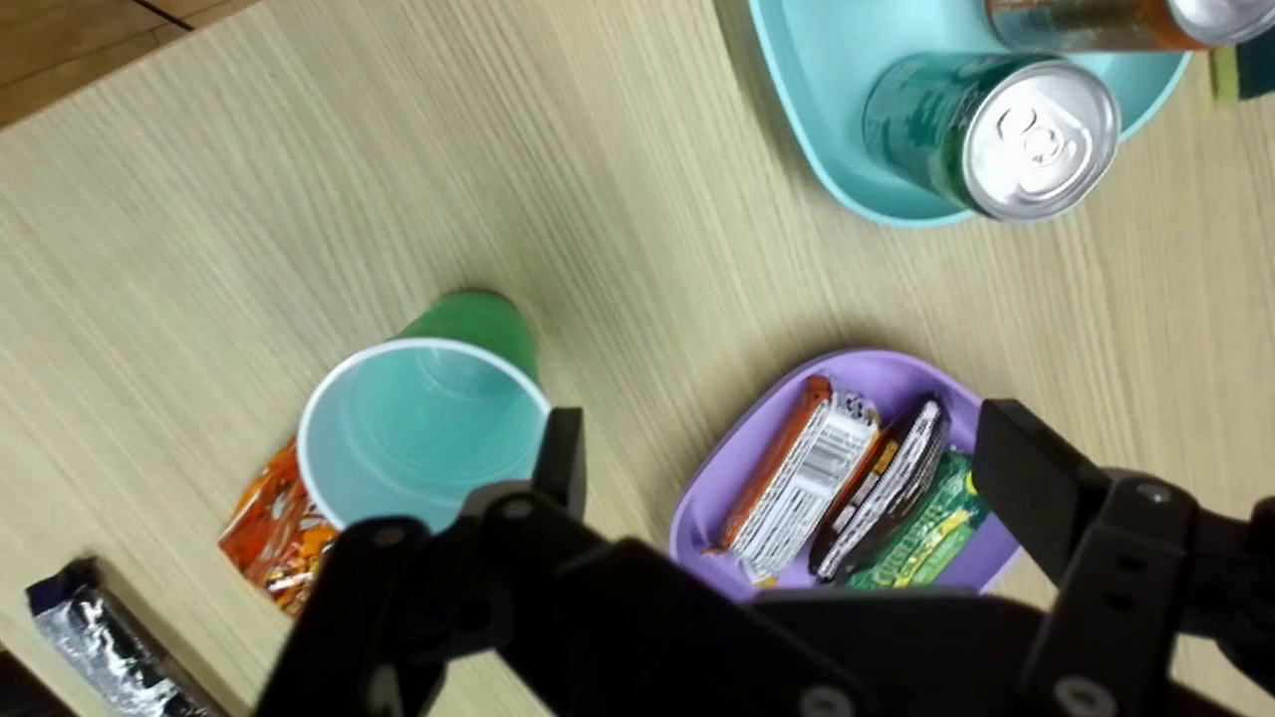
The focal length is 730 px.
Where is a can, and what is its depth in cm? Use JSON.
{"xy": [989, 125], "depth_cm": 24.6}
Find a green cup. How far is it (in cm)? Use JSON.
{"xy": [426, 411], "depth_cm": 34.9}
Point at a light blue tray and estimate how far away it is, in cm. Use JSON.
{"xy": [834, 41], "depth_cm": 33.0}
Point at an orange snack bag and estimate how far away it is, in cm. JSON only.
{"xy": [276, 539], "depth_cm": 35.1}
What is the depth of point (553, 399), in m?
0.38
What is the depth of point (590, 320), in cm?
36.9
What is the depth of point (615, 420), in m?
0.39
